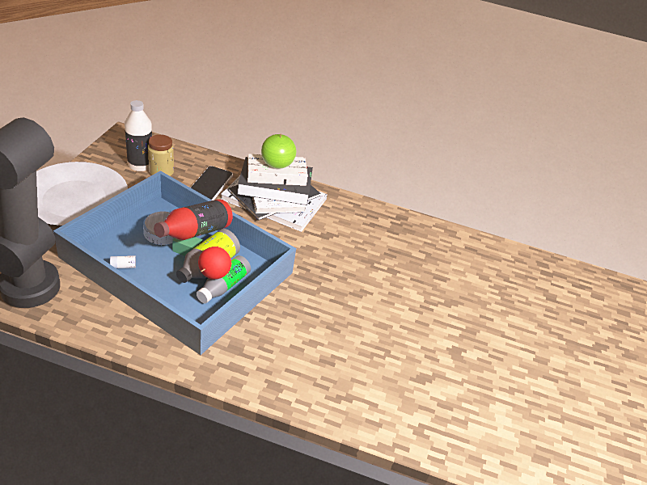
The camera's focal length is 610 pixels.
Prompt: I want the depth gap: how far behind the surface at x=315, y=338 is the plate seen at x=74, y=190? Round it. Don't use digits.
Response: Twenty-three centimetres

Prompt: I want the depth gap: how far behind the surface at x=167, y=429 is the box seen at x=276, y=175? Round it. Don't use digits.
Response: Fifty-three centimetres

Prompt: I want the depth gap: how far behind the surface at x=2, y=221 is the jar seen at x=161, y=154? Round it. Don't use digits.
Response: Forty-three centimetres

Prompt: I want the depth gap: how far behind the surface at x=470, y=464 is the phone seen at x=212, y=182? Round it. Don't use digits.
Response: Forty-eight centimetres

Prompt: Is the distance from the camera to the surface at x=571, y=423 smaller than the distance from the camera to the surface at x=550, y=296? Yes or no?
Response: Yes

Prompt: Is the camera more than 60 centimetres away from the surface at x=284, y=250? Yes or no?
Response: Yes

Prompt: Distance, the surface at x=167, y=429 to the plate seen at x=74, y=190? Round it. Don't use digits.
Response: Seventy-six centimetres

